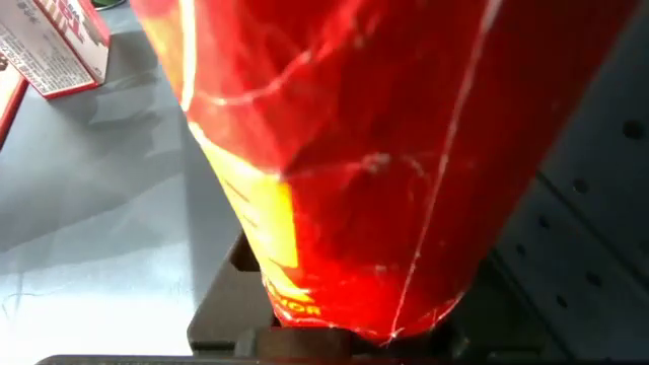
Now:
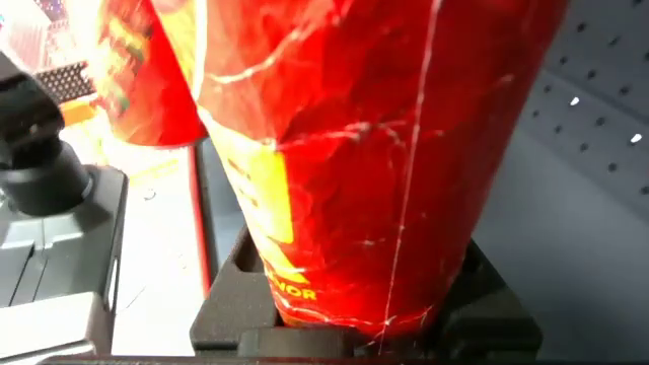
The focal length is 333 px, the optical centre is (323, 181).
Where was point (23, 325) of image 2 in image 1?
out of view
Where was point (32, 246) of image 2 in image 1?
out of view
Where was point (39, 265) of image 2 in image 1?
out of view
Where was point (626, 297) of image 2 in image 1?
out of view
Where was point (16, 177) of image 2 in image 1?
out of view
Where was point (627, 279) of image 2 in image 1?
out of view
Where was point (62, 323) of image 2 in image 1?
out of view
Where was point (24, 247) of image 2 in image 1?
out of view
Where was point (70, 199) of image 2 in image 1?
out of view
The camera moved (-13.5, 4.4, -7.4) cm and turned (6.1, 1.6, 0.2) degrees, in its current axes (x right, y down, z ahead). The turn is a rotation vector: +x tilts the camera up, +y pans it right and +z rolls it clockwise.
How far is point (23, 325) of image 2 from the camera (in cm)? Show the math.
In image 1: out of view, so can't triangulate
Depth by eye ≈ 31.1 cm
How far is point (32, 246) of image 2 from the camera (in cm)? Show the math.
In image 1: out of view, so can't triangulate
Depth by eye ≈ 37.0 cm
